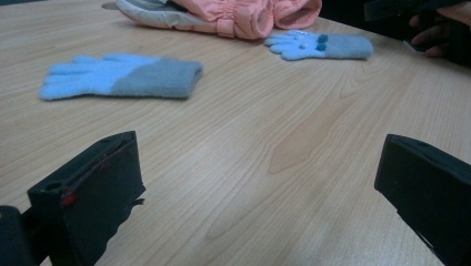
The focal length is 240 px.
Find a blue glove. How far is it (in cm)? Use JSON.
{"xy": [300, 44], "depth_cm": 31.4}
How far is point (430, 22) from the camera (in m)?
0.335
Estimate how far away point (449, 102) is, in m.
0.249
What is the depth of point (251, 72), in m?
0.261
